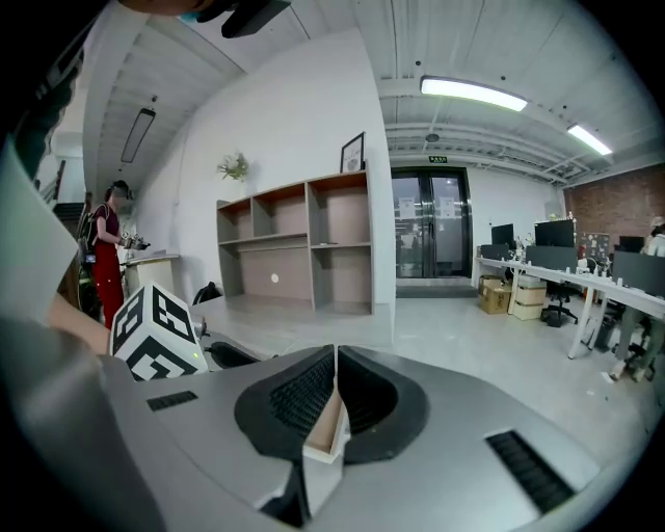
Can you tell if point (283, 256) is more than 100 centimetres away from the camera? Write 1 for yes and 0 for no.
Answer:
0
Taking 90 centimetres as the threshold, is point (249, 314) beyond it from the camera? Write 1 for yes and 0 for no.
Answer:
0
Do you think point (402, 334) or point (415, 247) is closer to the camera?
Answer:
point (402, 334)
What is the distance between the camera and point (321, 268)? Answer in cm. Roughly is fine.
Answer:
53
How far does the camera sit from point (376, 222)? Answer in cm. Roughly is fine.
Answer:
47
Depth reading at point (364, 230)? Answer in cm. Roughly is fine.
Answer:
48
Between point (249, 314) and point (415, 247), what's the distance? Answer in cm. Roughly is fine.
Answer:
232
